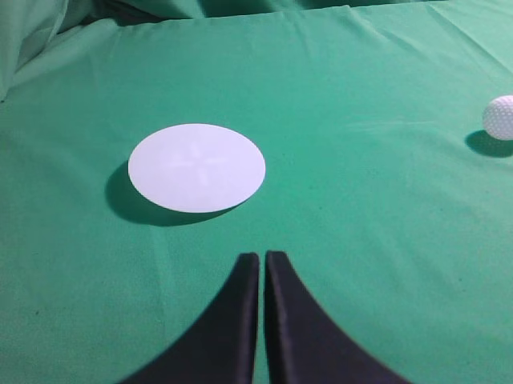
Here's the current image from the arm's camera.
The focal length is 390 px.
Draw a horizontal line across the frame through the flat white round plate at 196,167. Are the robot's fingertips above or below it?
Below.
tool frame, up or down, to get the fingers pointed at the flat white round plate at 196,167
down
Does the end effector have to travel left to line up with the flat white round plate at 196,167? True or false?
True.
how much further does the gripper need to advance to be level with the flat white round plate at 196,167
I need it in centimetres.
22.2
